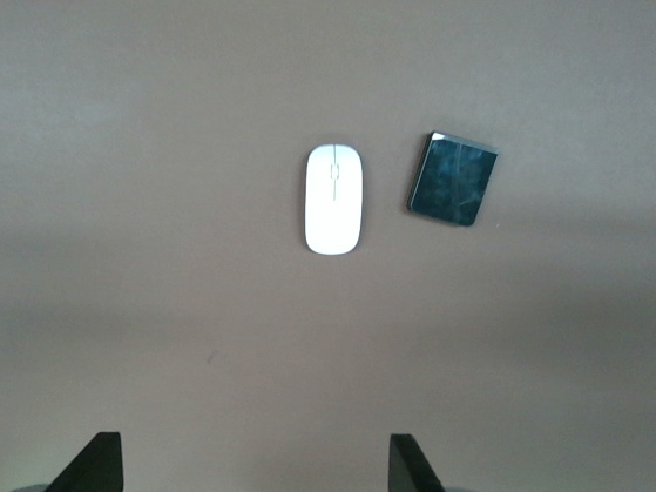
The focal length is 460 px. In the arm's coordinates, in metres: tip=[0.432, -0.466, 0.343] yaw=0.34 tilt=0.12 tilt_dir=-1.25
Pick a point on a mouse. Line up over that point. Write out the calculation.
Mouse: at (333, 164)
Where the gripper would land: (275, 277)
Error right in the image: about 0.063 m
Error up in the image: about 0.118 m
Image right, in the arm's axes = (cos(yaw), sin(yaw)) = (cos(0.34), sin(0.34)) = (0.943, 0.333)
Image up, in the arm's axes = (-sin(yaw), cos(yaw)) = (-0.333, 0.943)
Move = error right * image right + error up * image up = 0.063 * (0.943, 0.333) + 0.118 * (-0.333, 0.943) = (0.020, 0.132) m
Goal = tip + move = (0.432, -0.466) + (0.020, 0.132) = (0.452, -0.334) m
Distance to move = sqrt(0.020^2 + 0.132^2) = 0.134 m
Lined up before moving (within 0.02 m)? 0.134 >= 0.02, so no
